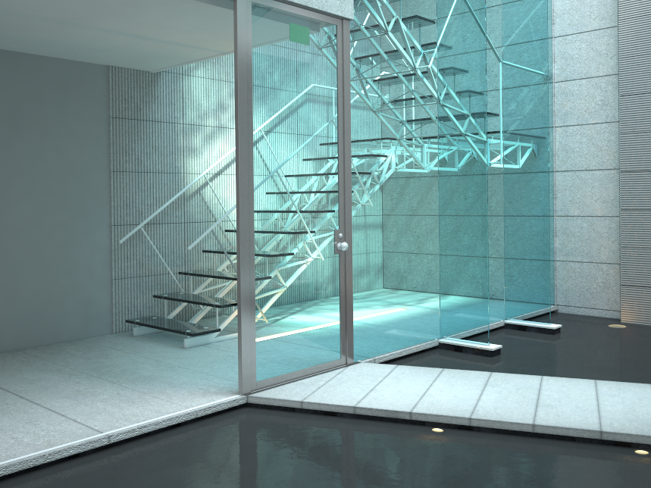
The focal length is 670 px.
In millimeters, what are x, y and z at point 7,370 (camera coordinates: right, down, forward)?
(-1868, 740, 4004)

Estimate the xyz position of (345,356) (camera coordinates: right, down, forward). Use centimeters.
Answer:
(12, 66, 400)

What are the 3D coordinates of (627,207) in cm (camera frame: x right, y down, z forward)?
(246, -30, 547)

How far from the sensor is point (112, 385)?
3.65m

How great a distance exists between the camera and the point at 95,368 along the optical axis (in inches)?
158

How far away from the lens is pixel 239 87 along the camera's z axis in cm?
333

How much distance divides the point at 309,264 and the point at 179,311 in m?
2.11

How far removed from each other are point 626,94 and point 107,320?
446 centimetres

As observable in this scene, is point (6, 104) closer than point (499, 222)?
Yes

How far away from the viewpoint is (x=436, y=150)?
465cm

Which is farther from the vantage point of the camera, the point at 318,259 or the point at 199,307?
the point at 199,307

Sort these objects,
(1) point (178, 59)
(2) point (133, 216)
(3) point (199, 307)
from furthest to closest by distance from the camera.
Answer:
(3) point (199, 307)
(2) point (133, 216)
(1) point (178, 59)

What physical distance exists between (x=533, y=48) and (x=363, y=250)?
231cm

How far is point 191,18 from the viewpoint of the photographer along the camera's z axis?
3.69 metres

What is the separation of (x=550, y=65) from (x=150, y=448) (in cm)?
481

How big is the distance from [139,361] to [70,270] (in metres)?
1.07

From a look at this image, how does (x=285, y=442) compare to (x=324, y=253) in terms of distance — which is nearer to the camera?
(x=285, y=442)

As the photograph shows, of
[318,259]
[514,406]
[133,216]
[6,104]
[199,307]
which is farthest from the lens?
[199,307]

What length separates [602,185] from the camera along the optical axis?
5769 mm

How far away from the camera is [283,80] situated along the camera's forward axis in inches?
140

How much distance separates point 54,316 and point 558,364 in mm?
3391

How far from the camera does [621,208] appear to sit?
18.0 feet

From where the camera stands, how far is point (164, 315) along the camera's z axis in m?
5.39
